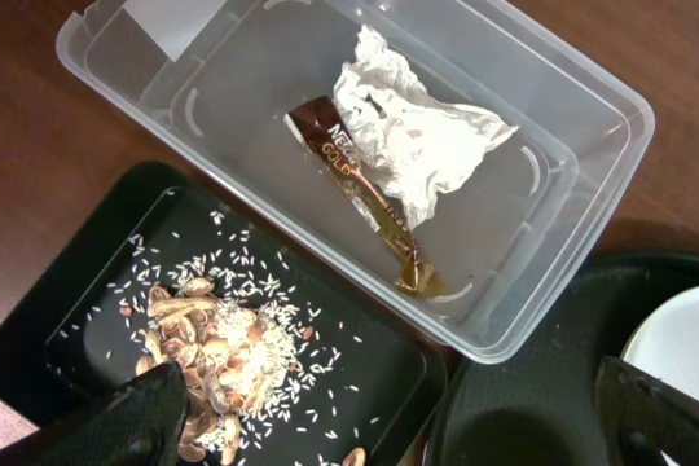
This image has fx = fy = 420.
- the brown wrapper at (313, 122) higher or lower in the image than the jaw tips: higher
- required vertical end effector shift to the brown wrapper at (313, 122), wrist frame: up 0.4 in
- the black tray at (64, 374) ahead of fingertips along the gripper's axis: 6.2 in
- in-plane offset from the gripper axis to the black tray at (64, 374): left 9.6 in, down 6.1 in
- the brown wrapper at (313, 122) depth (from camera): 12.1 in
